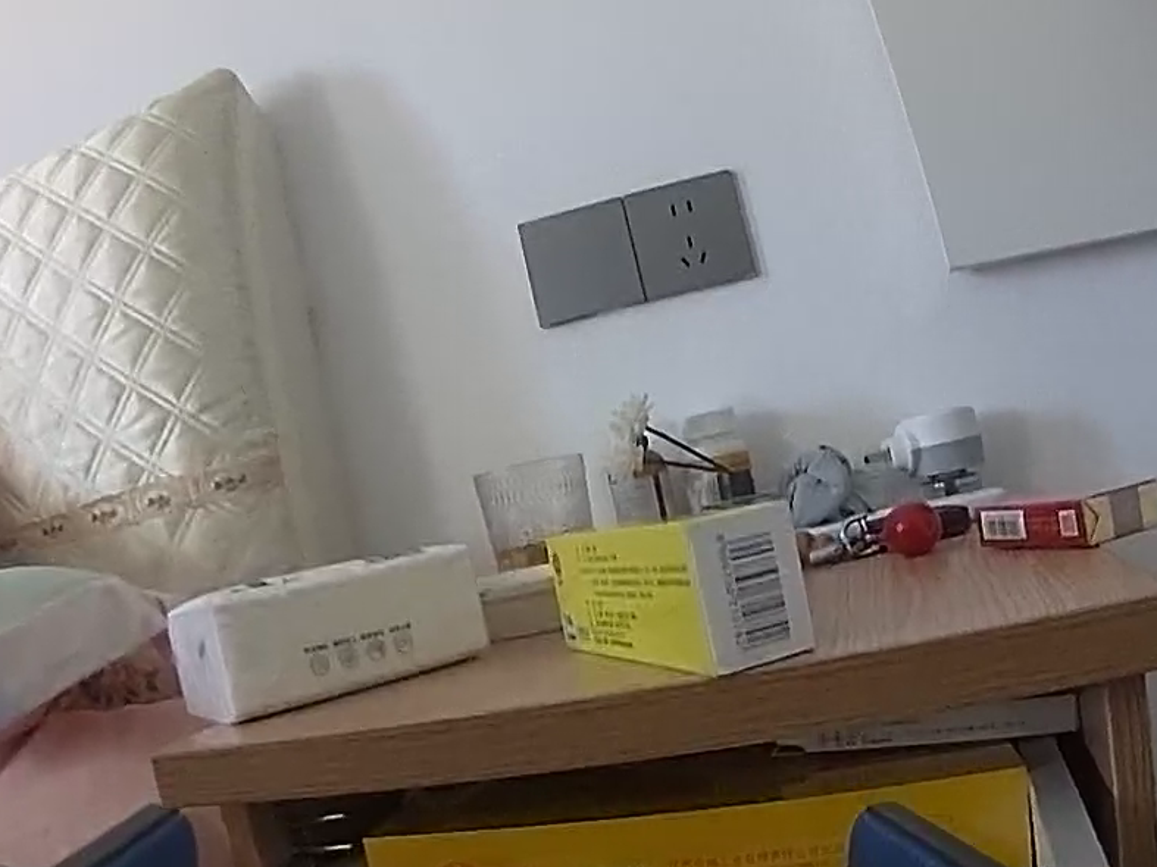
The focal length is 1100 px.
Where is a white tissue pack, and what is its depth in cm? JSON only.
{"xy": [328, 635], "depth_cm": 50.2}
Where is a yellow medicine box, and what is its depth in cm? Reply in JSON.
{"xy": [681, 588], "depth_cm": 36.7}
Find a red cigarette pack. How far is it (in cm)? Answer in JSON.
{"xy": [1070, 517], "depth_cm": 44.3}
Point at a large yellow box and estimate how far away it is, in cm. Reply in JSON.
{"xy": [696, 860], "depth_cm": 42.2}
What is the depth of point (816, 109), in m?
0.766
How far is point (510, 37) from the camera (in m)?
0.831
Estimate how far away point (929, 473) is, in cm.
71.3
